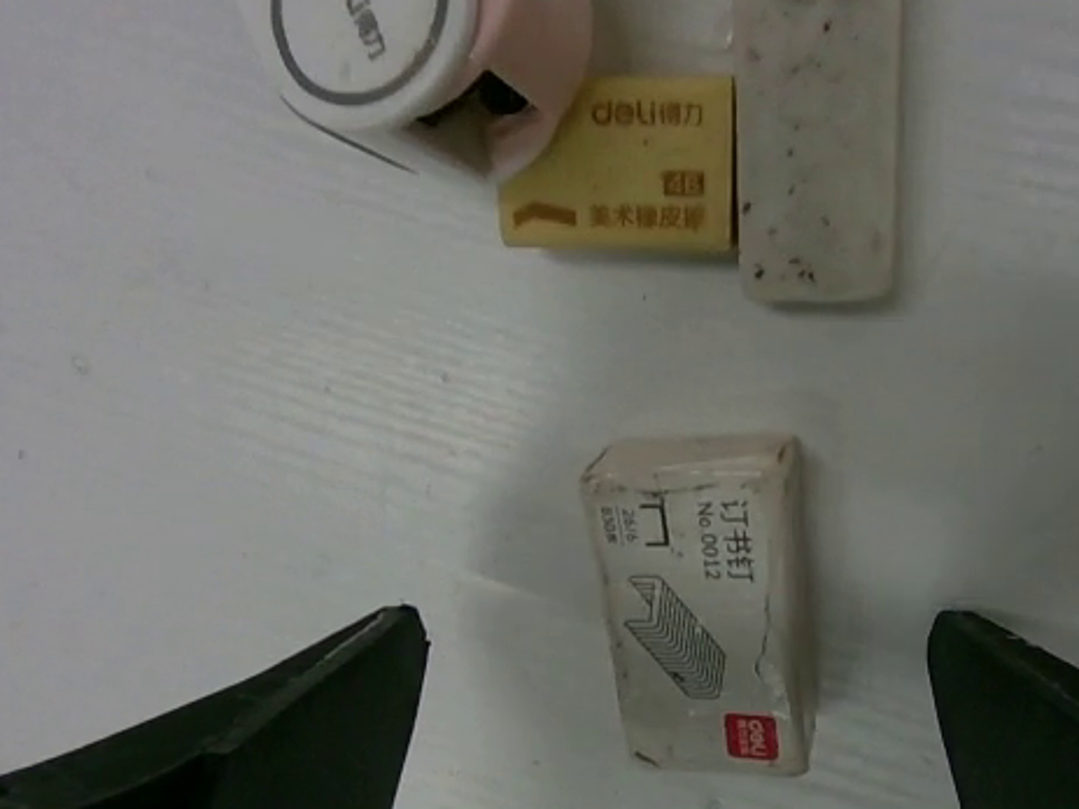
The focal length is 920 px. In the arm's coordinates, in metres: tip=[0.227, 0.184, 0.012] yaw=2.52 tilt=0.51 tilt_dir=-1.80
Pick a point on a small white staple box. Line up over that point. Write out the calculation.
Small white staple box: pixel (704, 605)
Going straight down, the gripper lands at: (672, 630)
Gap right in the picture ≈ 0.007 m
Gap up in the picture ≈ 0.009 m
Picture right, in the arm's axes = (cos(yaw), sin(yaw)) = (cos(2.52), sin(2.52)) = (-0.813, 0.582)
Picture up, in the arm's axes = (-sin(yaw), cos(yaw)) = (-0.582, -0.813)
Move = gap right × picture right + gap up × picture up = 0.007 × (-0.813, 0.582) + 0.009 × (-0.582, -0.813) = (-0.011, -0.003) m
New position = tip + move = (0.227, 0.184) + (-0.011, -0.003) = (0.216, 0.181) m
Distance to move = √((-0.011)² + (-0.003)²) = 0.011 m
Already lined up (within 0.02 m)? 0.011 < 0.02, so yes
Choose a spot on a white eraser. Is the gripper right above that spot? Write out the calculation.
White eraser: pixel (819, 122)
Going straight down, the gripper lands at: (672, 630)
Gap right in the picture ≈ 0.020 m
Gap up in the picture ≈ 0.076 m
Picture right, in the arm's axes = (cos(yaw), sin(yaw)) = (cos(2.52), sin(2.52)) = (-0.813, 0.582)
Picture up, in the arm's axes = (-sin(yaw), cos(yaw)) = (-0.582, -0.813)
Move = gap right × picture right + gap up × picture up = 0.020 × (-0.813, 0.582) + 0.076 × (-0.582, -0.813) = (-0.060, -0.050) m
New position = tip + move = (0.227, 0.184) + (-0.060, -0.050) = (0.167, 0.134) m
Distance to move = √((-0.060)² + (-0.050)²) = 0.078 m
Lined up (within 0.02 m)? 0.078 ≥ 0.02, so no
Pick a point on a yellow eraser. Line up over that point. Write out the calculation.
Yellow eraser: pixel (621, 192)
Going straight down, the gripper lands at: (672, 630)
Gap right in the picture ≈ -0.005 m
Gap up in the picture ≈ 0.068 m
Picture right, in the arm's axes = (cos(yaw), sin(yaw)) = (cos(2.52), sin(2.52)) = (-0.813, 0.582)
Picture up, in the arm's axes = (-sin(yaw), cos(yaw)) = (-0.582, -0.813)
Move = gap right × picture right + gap up × picture up = -0.005 × (-0.813, 0.582) + 0.068 × (-0.582, -0.813) = (-0.036, -0.058) m
New position = tip + move = (0.227, 0.184) + (-0.036, -0.058) = (0.191, 0.126) m
Distance to move = √((-0.036)² + (-0.058)²) = 0.068 m
Already lined up (within 0.02 m)? 0.068 ≥ 0.02, so no
